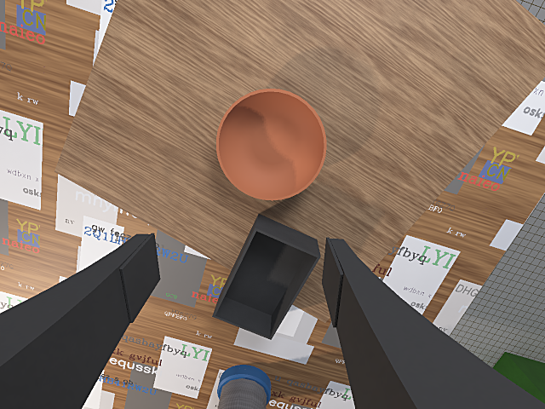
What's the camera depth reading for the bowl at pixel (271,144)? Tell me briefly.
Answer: Somewhere near 13.9 in.
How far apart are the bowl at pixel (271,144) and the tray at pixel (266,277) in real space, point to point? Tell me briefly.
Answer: I'd say 7.5 in.
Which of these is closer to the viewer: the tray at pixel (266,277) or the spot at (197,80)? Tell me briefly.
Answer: The spot at (197,80), by the look of it.
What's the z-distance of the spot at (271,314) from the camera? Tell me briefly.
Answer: 17.4 in.
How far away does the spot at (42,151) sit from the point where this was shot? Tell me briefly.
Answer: About 14.7 in from the camera.
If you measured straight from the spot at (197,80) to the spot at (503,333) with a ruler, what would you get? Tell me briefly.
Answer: My estimate is 80.1 in.
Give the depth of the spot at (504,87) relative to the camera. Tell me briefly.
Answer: Its depth is about 12.8 in.
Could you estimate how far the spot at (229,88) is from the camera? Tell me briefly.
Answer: It's about 13.3 in away.
